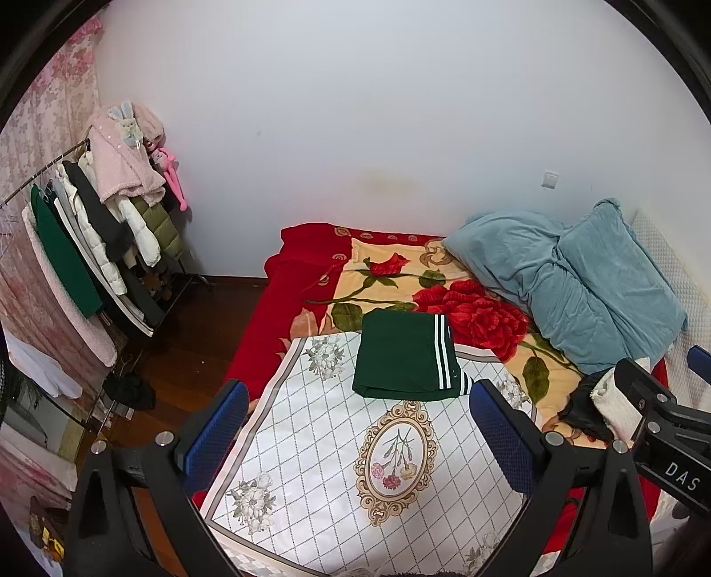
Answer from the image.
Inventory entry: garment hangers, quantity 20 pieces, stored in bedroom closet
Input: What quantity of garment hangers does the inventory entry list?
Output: 20 pieces
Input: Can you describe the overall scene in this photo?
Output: This is a bedroom corner with a plain pale wall and a dark wooden floor. A bed with a red floral blanket has a white patterned cloth, a folded dark green item and a bunched blue cover on it. Clothes hang on a rack to the left, next to pink floral curtains.
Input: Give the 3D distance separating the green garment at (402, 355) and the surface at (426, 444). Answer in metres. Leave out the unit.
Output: 0.292
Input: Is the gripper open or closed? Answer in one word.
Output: Open
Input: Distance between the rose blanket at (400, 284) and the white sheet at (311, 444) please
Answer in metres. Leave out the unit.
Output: 0.741
